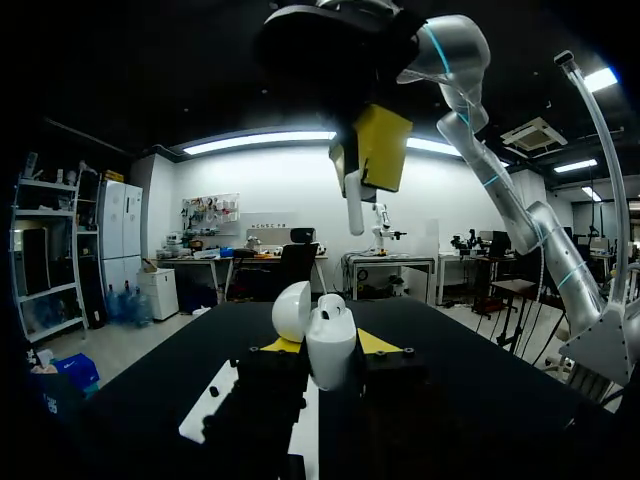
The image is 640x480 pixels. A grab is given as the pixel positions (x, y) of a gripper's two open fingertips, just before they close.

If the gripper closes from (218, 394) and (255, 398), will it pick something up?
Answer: No

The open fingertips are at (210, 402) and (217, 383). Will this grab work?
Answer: Yes

